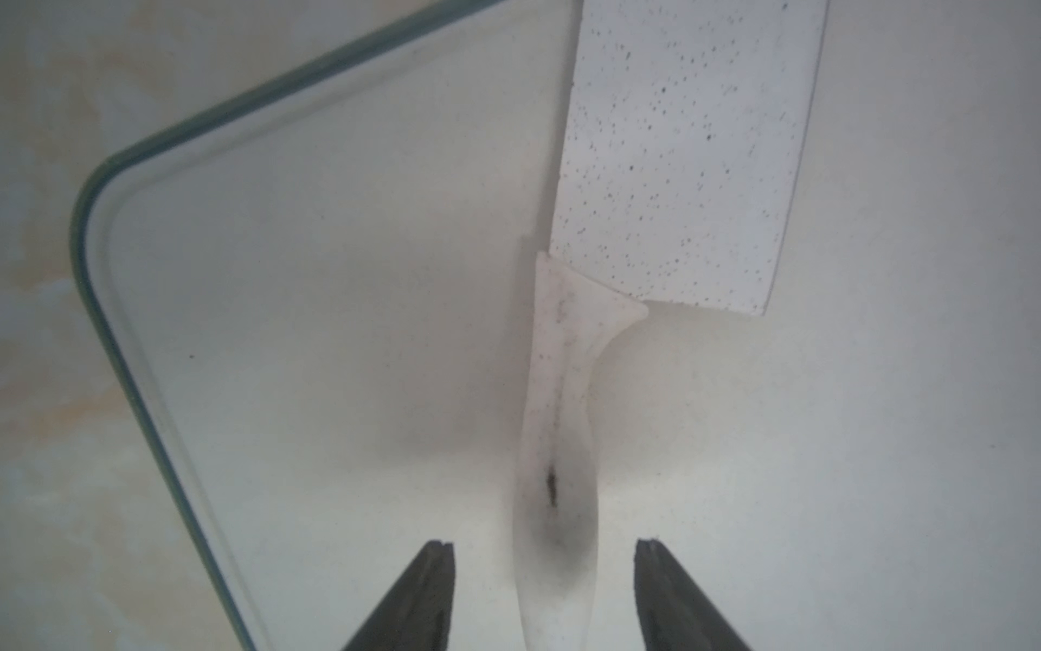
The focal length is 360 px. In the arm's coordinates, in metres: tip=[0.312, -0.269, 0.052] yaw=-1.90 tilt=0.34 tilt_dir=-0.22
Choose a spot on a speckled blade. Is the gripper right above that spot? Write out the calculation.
Speckled blade: pixel (692, 91)
Going straight down, the gripper lands at: (528, 498)
Offset right in the image ≈ 0.047 m
Offset up in the image ≈ 0.112 m
Image right, in the arm's axes = (cos(yaw), sin(yaw)) = (cos(-1.90), sin(-1.90)) = (-0.323, -0.946)
Image up, in the arm's axes = (-sin(yaw), cos(yaw)) = (0.946, -0.323)
Move = offset right · image right + offset up · image up = 0.047 · (-0.323, -0.946) + 0.112 · (0.946, -0.323) = (0.091, -0.081) m
Target = tip + move = (0.312, -0.269) + (0.091, -0.081) = (0.403, -0.350) m
Distance to move = √(0.091² + (-0.081)²) = 0.122 m
Lined up (within 0.02 m)? 0.122 ≥ 0.02, so no
